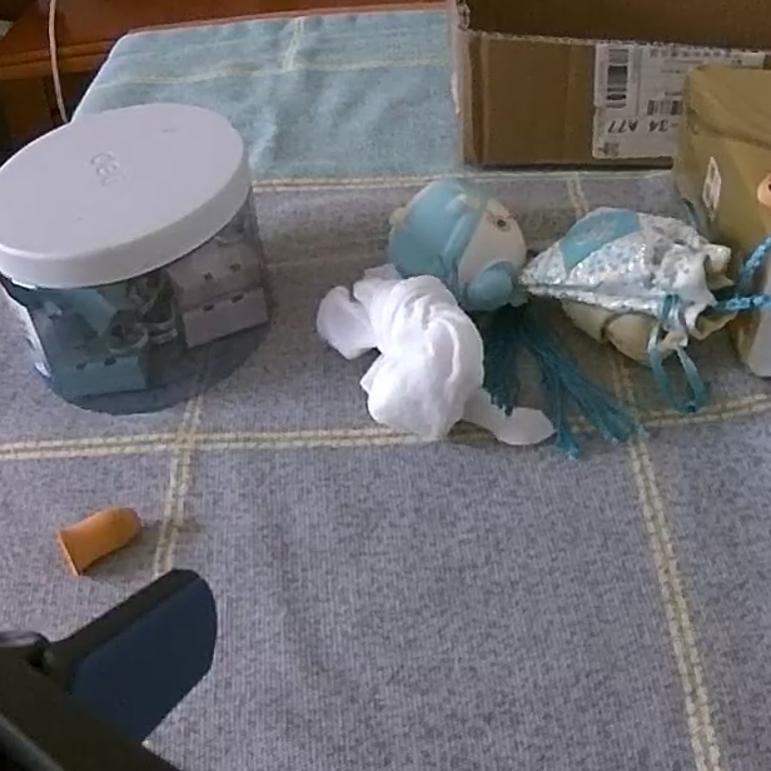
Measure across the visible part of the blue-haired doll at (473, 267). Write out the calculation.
Physical span: about 9.3 cm
Edge pixels: (417, 192), (575, 404)
Apparent span = sqrt((575 - 417)^2 + (404 - 192)^2) = 264 px
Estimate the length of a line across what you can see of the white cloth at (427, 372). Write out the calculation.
Physical span: about 4.2 cm
Edge pixels: (370, 416), (480, 332)
Apparent span = sqrt((480 - 370)^2 + (416 - 332)^2) = 138 px
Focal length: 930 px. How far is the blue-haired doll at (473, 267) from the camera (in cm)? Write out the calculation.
Depth = focal length * physical span / apparent span = 930 * 9.3 / 264 = 32.8 cm
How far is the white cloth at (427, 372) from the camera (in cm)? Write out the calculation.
Depth = focal length * physical span / apparent span = 930 * 4.2 / 138 = 28.3 cm
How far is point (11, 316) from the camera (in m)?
0.345
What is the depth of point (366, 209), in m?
0.401
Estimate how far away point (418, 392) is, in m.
0.274
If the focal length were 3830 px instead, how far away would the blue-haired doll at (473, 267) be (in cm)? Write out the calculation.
Depth = focal length * physical span / apparent span = 3830 * 9.3 / 264 = 134.9 cm
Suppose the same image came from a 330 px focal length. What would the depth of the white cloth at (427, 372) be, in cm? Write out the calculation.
Depth = focal length * physical span / apparent span = 330 * 4.2 / 138 = 10.0 cm
